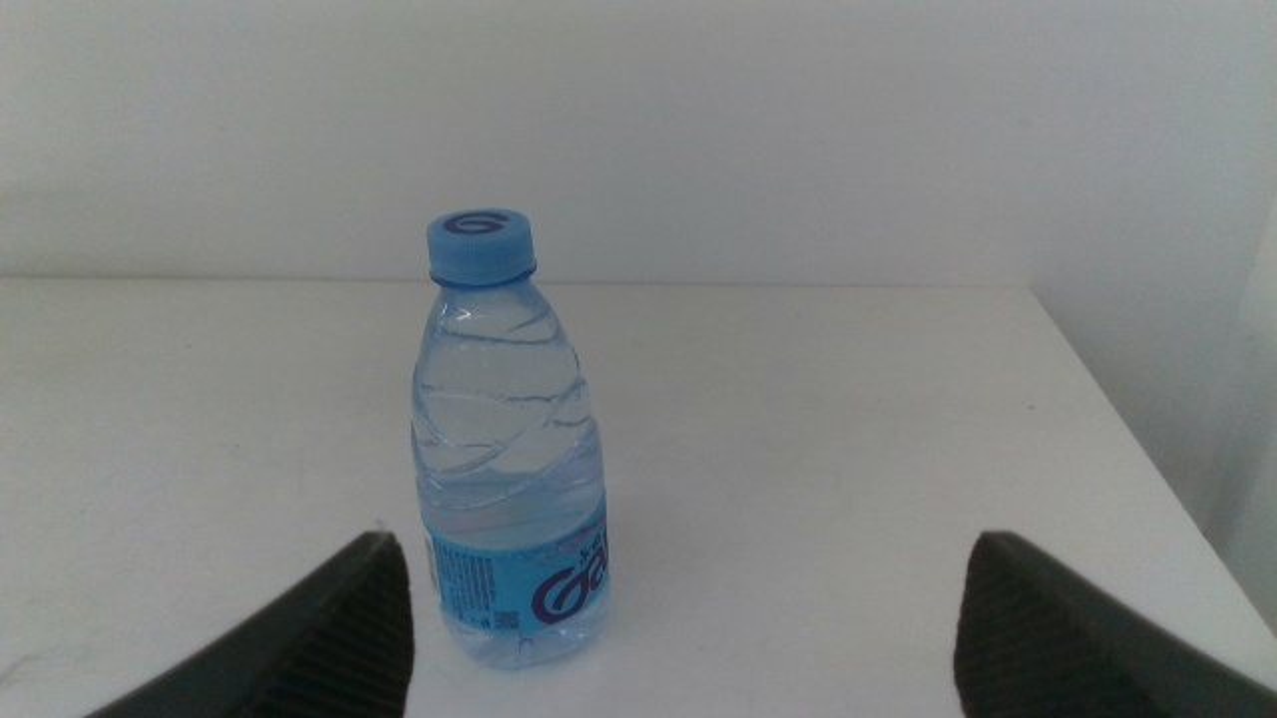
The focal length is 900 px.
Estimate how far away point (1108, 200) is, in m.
0.601
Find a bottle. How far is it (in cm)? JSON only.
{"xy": [507, 457], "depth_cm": 28.6}
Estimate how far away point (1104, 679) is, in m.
0.085
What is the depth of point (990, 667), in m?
0.109
